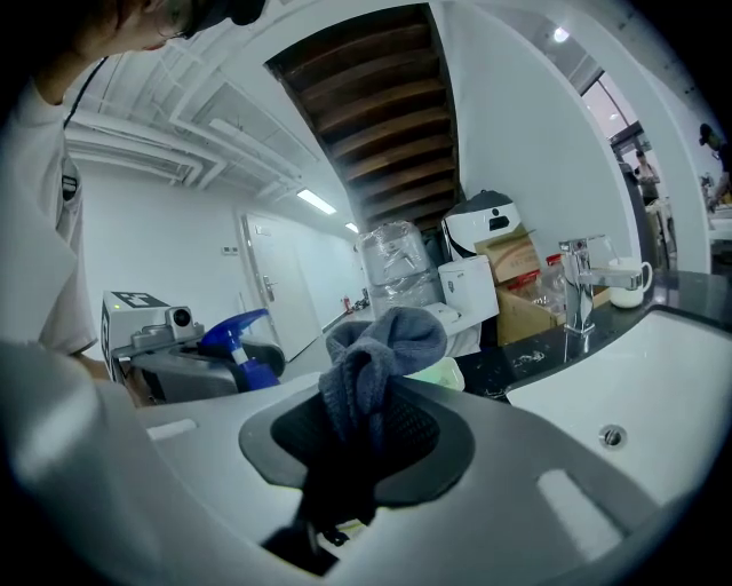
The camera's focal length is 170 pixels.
What distance is the spot at pixel (x=419, y=283) from the camera at, in centimetres? Roughly is fine. Tell me briefly. Around 121 cm.
Quick sanity check: the spot at pixel (x=241, y=373) more than 4 cm out from the camera? Yes
Say whether the spot at pixel (x=480, y=264) sits closer to the lens than the spot at pixel (x=224, y=210) does. Yes
The spot at pixel (x=439, y=285) closer than 200 cm to the lens? Yes
what depth is the spot at pixel (x=247, y=216) at
Give it in centimetres. Roughly is fine. Tell me briefly. 187 cm, roughly.
Depth reading at the spot at pixel (x=349, y=247), in centimetres? Roughly is fine. Tell me briefly. Roughly 504 cm.
